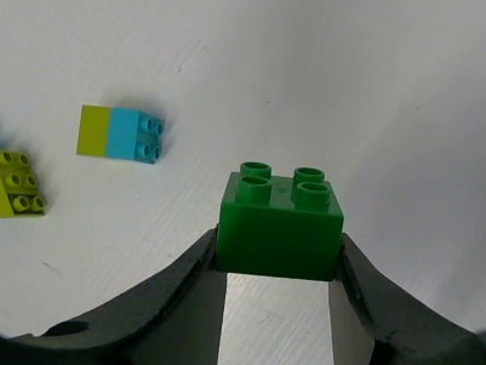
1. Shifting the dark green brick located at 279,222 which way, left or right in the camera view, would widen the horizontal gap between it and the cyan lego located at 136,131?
Right
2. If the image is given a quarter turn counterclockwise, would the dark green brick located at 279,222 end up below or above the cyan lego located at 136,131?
Above
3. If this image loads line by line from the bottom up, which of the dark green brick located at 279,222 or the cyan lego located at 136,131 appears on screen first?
The dark green brick
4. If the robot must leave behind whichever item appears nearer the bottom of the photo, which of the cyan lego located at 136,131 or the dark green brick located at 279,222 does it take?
The cyan lego
